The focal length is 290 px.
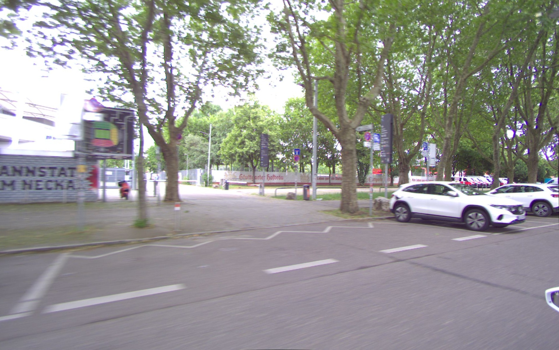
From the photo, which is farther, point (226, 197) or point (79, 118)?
point (226, 197)

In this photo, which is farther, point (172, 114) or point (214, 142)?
point (214, 142)

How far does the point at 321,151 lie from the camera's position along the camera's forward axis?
47.3 m

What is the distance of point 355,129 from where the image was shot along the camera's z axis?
44.8 feet

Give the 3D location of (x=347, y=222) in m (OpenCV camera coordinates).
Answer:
(2.52, 1.65, 10.90)

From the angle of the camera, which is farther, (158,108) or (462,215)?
(158,108)

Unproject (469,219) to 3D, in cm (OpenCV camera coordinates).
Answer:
(622, 134, 948)

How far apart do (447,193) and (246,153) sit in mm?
31408

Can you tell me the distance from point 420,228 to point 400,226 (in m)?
0.65

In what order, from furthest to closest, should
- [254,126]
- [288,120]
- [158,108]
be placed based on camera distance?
1. [288,120]
2. [254,126]
3. [158,108]

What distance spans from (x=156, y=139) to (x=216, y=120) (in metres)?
38.5

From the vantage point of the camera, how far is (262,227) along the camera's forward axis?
32.2 ft

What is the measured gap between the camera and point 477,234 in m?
8.38

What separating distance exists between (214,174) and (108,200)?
26384 millimetres

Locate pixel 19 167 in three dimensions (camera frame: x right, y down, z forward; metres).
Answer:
(-13.28, -0.48, 14.50)

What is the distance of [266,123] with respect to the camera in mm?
40151

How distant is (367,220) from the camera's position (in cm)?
1121

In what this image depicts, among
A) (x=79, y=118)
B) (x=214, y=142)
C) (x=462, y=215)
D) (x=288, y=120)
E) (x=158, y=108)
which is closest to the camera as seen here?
(x=79, y=118)

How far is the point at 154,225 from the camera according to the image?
9.31 metres

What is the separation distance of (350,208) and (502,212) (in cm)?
591

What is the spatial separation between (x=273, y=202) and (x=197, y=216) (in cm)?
618

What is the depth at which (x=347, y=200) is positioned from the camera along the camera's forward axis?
1370 centimetres

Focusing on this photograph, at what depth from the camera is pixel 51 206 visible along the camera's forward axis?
12.5 meters
